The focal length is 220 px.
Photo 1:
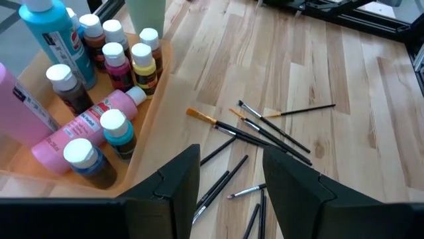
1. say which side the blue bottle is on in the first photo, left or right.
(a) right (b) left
(b) left
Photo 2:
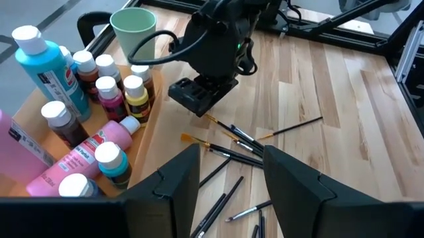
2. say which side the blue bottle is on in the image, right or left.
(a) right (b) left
(b) left
